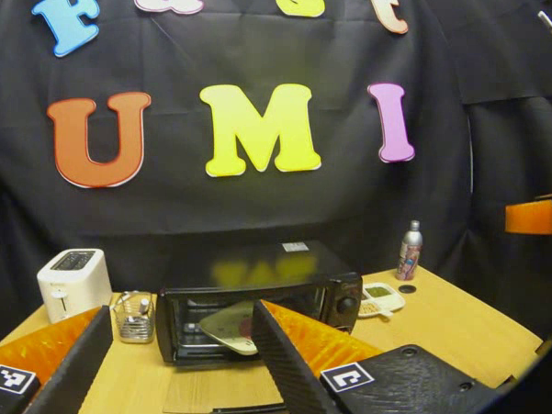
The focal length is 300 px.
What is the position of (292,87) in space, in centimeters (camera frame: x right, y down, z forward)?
(6.7, -38.4, 79.0)

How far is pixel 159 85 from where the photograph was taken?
68.3 cm

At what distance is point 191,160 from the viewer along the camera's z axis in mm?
731

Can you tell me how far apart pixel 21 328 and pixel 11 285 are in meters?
0.328

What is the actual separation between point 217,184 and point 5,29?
90.1 cm

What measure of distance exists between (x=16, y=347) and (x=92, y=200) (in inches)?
28.20

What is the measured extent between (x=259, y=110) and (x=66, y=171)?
1.871 feet

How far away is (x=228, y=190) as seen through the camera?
76.4 cm

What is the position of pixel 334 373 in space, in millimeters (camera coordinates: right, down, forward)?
(24, 61, 82)

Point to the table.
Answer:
(426, 325)

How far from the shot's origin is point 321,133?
2.716 feet

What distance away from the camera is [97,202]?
2.196 feet

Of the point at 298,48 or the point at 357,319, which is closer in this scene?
the point at 357,319

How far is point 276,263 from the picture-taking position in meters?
0.502

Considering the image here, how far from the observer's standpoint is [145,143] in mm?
692

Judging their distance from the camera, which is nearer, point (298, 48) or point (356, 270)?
point (298, 48)

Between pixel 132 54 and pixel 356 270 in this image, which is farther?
pixel 356 270

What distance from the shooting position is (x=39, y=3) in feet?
1.624
